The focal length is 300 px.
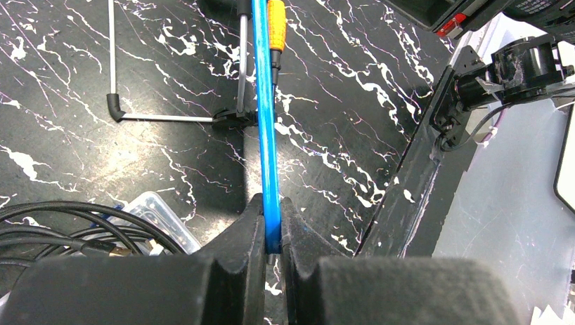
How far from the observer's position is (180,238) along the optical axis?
0.260 m

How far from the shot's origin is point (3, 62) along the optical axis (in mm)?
253

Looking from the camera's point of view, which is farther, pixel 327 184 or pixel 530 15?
pixel 327 184

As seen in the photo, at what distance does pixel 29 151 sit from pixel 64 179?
3.6 cm

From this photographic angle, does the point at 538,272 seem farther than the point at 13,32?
Yes

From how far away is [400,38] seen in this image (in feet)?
1.620

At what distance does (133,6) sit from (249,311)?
351 millimetres

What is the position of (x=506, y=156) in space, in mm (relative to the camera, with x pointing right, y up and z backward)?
(421, 12, -592)

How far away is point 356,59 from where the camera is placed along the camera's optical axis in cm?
44.4

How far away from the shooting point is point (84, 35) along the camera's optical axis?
28.5 centimetres

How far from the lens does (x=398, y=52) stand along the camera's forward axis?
487 millimetres

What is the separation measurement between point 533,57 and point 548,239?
0.413 metres

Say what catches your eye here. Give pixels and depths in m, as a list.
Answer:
- tabletop (104, 168): 0.278 m

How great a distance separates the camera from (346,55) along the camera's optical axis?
1.432 ft

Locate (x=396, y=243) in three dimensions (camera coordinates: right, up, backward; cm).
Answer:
(15.4, -11.4, -43.3)

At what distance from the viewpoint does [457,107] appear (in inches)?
20.58

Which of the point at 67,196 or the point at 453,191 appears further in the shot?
the point at 453,191

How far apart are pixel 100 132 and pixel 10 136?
6.8 cm
